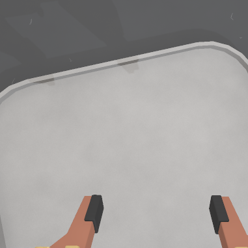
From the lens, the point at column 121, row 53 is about 21 cm away.
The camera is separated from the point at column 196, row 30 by 20 cm.
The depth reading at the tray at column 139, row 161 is 19 cm.
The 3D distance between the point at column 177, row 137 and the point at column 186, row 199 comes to 6 cm.
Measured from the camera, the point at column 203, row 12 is 20 cm away.
